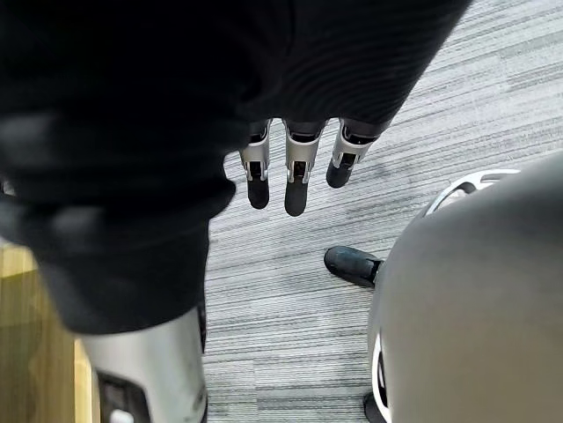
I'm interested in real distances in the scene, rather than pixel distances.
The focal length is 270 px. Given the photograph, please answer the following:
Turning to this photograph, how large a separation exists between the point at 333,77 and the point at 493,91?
0.650m

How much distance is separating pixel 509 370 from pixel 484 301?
25 mm

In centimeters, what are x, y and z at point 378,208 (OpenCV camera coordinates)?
(21.6, -2.6, 55.0)

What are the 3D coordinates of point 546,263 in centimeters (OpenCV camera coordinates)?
(9.5, 1.5, 9.1)

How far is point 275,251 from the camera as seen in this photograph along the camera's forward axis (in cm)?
61.1

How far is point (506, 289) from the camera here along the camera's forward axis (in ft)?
0.329

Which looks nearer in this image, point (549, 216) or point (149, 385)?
point (149, 385)

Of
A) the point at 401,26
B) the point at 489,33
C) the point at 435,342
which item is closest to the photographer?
the point at 401,26

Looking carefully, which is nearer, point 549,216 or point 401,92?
point 401,92

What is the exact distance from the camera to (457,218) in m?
0.133

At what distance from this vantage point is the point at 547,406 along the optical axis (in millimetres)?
81

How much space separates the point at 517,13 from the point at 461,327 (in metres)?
0.742

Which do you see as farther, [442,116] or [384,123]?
[442,116]

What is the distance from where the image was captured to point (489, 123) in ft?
1.661

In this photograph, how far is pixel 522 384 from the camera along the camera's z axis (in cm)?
8.9

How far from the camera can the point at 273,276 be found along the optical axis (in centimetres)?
60.4

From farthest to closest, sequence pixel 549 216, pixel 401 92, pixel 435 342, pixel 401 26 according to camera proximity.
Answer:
pixel 435 342 → pixel 549 216 → pixel 401 92 → pixel 401 26

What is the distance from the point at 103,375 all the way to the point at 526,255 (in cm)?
13.9

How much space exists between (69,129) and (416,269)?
0.157 meters

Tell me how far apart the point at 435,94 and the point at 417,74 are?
606 millimetres

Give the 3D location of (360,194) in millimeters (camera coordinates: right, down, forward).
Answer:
(184, -57, 568)

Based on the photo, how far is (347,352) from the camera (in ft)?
1.731

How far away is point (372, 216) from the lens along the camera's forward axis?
0.552m
